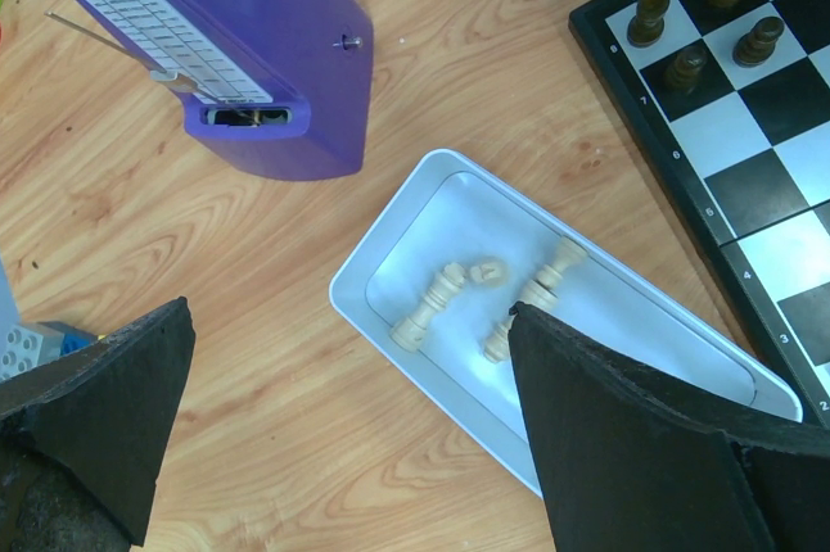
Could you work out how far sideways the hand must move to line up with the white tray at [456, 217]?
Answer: 2 inches to the right
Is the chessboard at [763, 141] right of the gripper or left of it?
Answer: right
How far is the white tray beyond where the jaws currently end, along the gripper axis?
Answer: ~5 inches
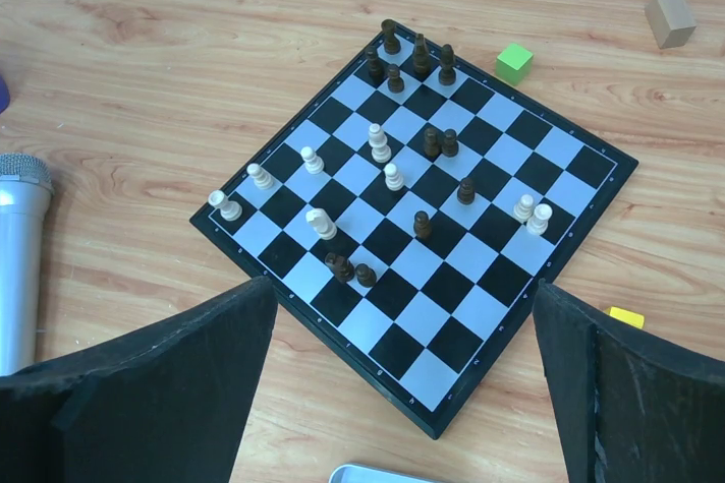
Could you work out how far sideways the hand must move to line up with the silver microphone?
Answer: 14 inches to the left
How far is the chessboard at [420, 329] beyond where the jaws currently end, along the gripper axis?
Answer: ~3 inches
